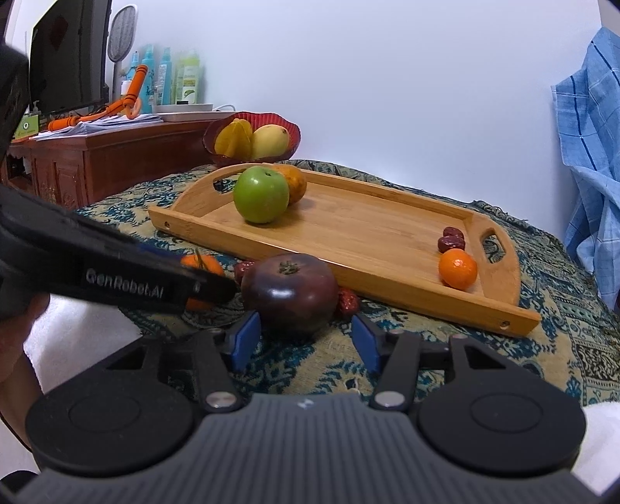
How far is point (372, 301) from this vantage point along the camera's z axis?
0.733 feet

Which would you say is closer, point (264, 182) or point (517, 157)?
point (264, 182)

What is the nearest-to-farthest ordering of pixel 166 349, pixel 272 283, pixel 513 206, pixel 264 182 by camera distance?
pixel 166 349
pixel 272 283
pixel 264 182
pixel 513 206

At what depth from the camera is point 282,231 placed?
0.30 meters

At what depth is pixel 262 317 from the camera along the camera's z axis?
0.17 metres

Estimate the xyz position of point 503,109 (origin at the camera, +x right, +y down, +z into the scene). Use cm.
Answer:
(50.4, -35.5, 54.9)

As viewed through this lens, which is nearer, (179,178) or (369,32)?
(179,178)

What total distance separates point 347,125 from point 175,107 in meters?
0.45

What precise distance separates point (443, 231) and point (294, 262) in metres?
0.21

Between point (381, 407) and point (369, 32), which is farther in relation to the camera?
point (369, 32)

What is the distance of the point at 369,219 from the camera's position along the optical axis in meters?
0.35

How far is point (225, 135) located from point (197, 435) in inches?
22.61

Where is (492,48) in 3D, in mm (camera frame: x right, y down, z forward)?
(475, -511, 491)

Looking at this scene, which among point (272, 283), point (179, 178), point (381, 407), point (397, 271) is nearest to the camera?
point (381, 407)

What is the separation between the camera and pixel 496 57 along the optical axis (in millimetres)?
498

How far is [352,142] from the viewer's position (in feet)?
2.45

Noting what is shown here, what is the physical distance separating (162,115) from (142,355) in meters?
0.67

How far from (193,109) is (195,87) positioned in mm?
176

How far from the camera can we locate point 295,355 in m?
0.18

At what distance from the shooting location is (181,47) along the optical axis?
0.81m

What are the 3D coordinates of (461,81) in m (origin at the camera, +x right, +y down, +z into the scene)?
(0.393, -0.422, 0.570)

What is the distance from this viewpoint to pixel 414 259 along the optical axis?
272 millimetres

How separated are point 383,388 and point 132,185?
2.020 ft
